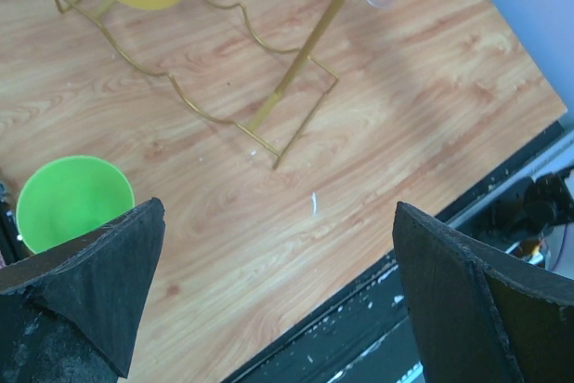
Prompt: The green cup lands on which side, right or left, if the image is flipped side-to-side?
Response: right

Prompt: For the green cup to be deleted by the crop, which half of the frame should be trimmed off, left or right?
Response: left

